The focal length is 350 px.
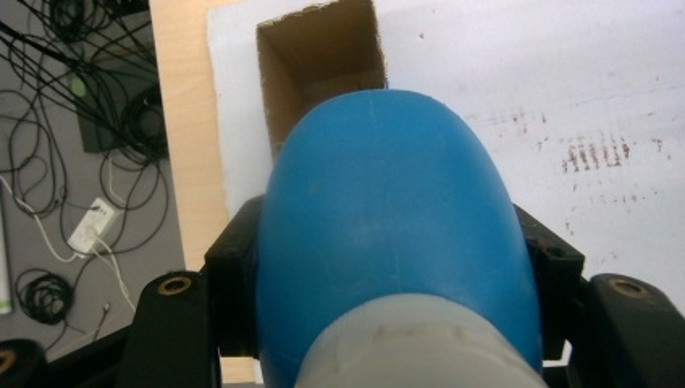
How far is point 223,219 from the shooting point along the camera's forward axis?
486mm

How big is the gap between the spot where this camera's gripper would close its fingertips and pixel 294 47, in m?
0.275

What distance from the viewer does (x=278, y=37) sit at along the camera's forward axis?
1.017 ft

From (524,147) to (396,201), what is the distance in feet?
1.298

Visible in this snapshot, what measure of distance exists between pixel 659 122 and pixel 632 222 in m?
0.115

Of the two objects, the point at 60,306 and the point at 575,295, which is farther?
the point at 60,306

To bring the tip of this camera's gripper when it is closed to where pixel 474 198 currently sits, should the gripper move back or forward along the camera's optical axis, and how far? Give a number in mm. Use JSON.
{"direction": "back", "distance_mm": 37}

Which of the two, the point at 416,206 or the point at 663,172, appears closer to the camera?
the point at 416,206

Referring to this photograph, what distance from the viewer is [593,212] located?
0.400m

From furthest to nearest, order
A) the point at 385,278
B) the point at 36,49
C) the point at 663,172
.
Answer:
the point at 36,49, the point at 663,172, the point at 385,278

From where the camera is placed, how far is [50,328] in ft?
4.316

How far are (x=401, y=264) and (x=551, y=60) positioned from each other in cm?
44.2

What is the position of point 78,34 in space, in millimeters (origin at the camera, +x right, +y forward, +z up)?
(-929, 1222, 562)

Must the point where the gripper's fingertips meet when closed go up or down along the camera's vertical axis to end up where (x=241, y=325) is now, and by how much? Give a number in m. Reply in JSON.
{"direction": "down", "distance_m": 0.022}

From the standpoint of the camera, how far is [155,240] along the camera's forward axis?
122.9 centimetres

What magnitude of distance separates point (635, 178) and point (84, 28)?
158.5 centimetres

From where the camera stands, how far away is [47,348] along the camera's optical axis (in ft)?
4.328

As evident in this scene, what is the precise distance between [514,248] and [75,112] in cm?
158.6

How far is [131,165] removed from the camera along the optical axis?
1.232 metres

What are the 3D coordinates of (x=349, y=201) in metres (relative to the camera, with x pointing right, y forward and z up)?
(0.001, 0.075, -0.001)

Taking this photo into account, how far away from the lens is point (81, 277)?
1283 mm

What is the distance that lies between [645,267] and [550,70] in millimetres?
249

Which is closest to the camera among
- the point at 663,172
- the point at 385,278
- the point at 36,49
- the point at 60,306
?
the point at 385,278

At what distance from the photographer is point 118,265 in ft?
4.120

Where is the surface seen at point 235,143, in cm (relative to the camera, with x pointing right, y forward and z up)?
(-14.4, 46.7, 6.9)

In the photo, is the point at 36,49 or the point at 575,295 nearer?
the point at 575,295

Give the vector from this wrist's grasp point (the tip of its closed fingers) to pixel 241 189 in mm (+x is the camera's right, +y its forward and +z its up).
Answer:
(-144, 353, 14)
